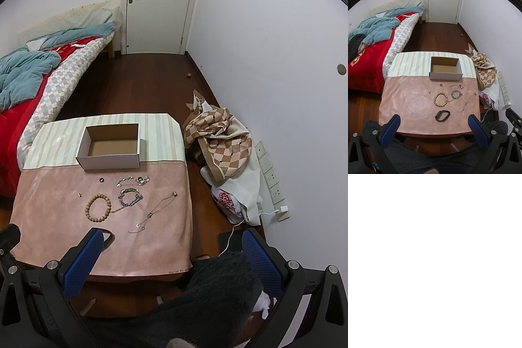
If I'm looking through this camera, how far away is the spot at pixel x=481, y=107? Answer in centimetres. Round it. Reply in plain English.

Around 85 centimeters.

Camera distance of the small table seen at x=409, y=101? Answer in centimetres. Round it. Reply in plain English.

About 41 centimeters from the camera.

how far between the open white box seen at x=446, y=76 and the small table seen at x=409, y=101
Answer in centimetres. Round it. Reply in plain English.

Somewhere around 24 centimeters.

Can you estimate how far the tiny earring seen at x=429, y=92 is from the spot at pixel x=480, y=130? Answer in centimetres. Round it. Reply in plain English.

Roughly 38 centimeters.

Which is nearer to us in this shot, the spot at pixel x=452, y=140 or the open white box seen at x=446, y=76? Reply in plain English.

Looks like the open white box seen at x=446, y=76.

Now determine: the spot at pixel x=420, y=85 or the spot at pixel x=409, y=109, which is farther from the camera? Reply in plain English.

The spot at pixel x=420, y=85 is the more distant one.

